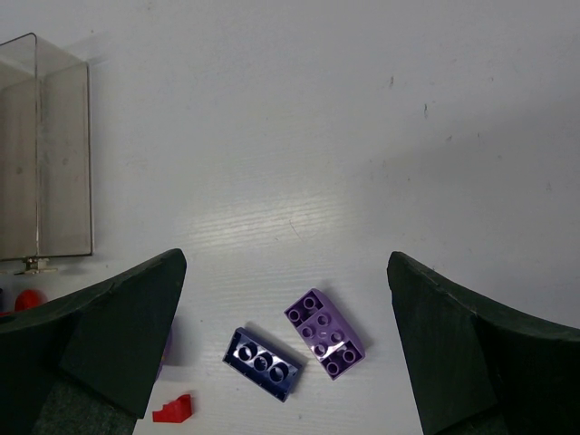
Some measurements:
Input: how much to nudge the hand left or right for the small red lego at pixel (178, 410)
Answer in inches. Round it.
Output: Maybe 4in left.
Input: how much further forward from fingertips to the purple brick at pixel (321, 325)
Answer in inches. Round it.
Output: 1in ahead.
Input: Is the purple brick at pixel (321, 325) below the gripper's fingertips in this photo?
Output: Yes.
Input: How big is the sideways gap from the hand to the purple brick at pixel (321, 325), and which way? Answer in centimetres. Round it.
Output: 2cm right, approximately.
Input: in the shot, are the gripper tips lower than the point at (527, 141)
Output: Yes.
